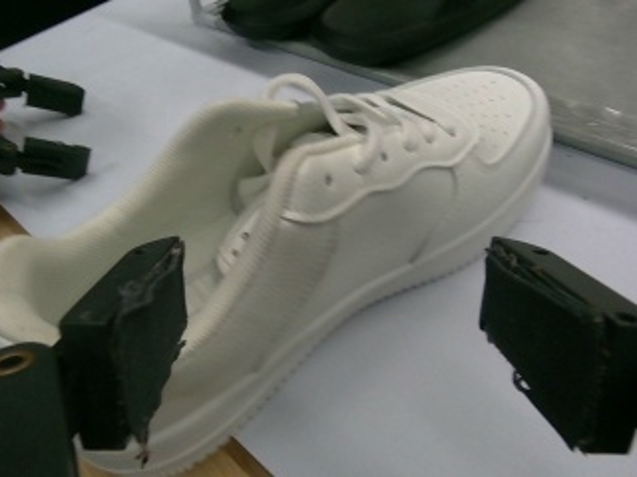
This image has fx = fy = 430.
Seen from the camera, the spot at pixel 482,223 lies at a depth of 20.9 cm.
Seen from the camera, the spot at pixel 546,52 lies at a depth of 34.5 cm.
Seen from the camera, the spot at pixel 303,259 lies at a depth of 13.8 cm.
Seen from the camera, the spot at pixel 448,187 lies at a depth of 18.4 cm.
